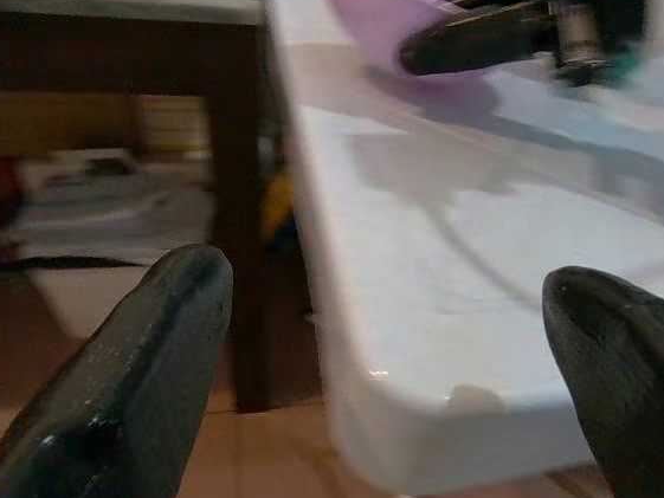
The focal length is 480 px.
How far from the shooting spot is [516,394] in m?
0.120

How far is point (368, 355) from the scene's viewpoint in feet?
0.445

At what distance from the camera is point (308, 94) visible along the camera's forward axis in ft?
0.887

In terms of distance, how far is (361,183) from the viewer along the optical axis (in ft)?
0.650

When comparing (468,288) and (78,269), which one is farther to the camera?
(78,269)

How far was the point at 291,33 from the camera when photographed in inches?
14.49

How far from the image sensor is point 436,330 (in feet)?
0.446

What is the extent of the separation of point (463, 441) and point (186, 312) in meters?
0.083

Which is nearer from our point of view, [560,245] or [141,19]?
[560,245]

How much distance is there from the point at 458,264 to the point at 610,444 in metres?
0.090

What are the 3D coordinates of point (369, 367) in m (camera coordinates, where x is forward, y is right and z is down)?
(0.134, 0.011, 0.033)

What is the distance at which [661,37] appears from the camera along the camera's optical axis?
0.186 m

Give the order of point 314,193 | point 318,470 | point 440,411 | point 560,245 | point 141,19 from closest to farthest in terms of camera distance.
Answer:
point 440,411, point 560,245, point 314,193, point 141,19, point 318,470

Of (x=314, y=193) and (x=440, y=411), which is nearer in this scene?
(x=440, y=411)

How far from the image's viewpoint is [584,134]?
256mm

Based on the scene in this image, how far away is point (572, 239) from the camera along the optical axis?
0.583 feet

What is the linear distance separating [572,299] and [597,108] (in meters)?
0.256

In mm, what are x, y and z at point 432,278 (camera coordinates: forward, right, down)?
(154, 33, 10)

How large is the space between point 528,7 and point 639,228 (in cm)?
11.0

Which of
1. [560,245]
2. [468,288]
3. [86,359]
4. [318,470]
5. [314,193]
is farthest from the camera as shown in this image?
[318,470]

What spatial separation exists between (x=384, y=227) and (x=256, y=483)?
76.8 centimetres

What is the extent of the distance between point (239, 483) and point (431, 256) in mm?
778

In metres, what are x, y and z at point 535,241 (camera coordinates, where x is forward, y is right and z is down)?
(0.175, 0.076, -0.003)
